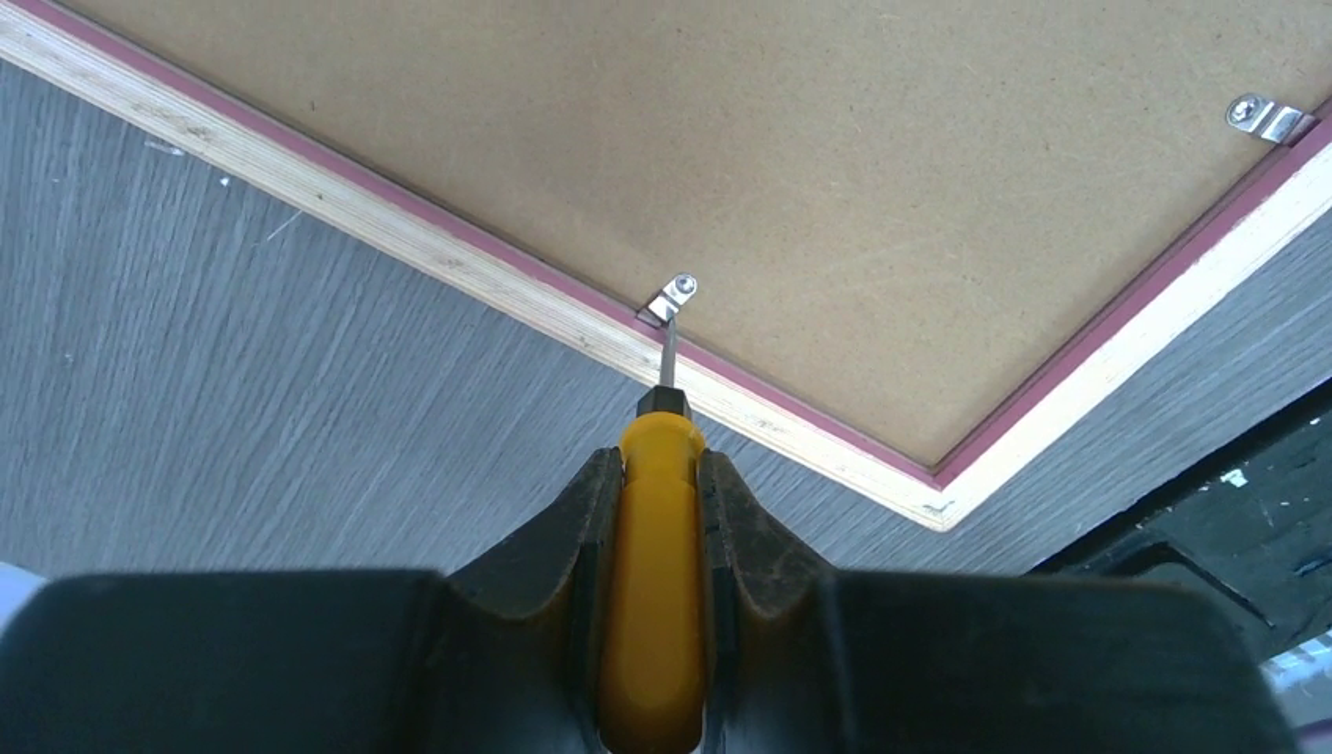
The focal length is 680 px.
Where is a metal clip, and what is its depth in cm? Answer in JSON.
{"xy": [658, 313], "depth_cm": 20.9}
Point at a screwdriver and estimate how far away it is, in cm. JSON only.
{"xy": [654, 668], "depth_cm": 8.5}
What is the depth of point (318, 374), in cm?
24.1
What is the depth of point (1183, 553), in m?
0.26
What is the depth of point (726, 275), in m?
0.20
